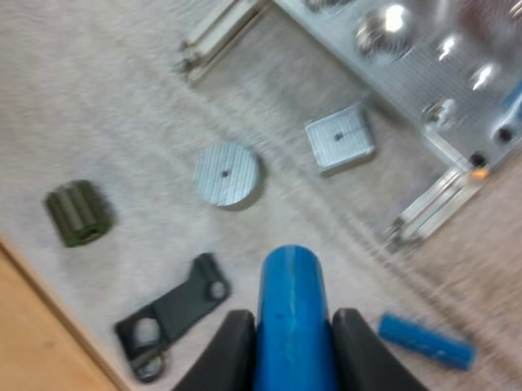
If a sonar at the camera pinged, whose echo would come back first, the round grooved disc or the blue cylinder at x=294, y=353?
the blue cylinder
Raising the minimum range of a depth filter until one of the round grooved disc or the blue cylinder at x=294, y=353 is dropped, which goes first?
the blue cylinder
